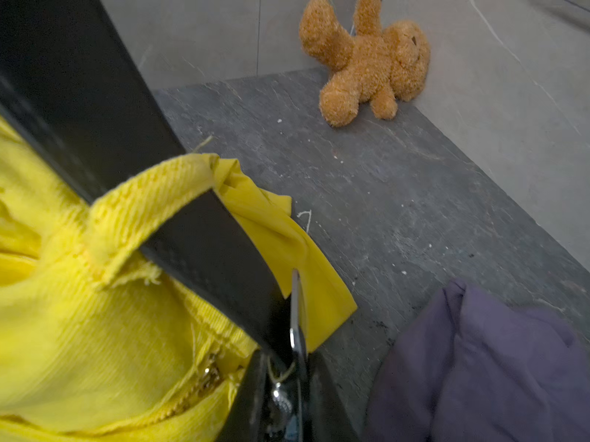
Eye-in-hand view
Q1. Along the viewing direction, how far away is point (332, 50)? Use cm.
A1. 44.4 centimeters from the camera.

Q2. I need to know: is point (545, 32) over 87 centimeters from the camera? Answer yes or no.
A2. no

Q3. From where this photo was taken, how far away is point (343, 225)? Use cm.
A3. It's roughly 37.0 centimeters from the lens.

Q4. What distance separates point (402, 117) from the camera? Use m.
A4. Somewhere near 0.543 meters.

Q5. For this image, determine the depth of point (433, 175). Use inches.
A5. The depth is 18.1 inches.

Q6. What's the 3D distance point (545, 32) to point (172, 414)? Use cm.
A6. Looks like 61.6 centimeters.

